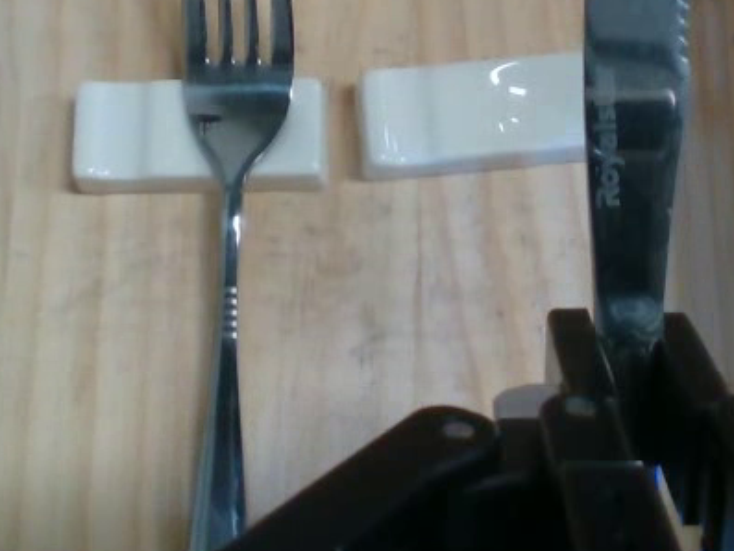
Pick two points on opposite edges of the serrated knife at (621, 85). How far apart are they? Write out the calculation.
Actual size ≈ 1.4 cm
Edges: (585, 85), (686, 85)
Apparent size = 686 − 585 = 101 px
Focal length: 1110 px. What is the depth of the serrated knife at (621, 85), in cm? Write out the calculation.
Distance from the camera = focal length × actual size / apparent size = 1110 × 1.4 / 101 = 15.4 cm
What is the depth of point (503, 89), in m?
0.34
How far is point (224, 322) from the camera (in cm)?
32.3
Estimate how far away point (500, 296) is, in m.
0.34
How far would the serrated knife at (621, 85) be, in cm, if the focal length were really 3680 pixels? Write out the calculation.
Distance from the camera = focal length × actual size / apparent size = 3680 × 1.4 / 101 = 51.0 cm
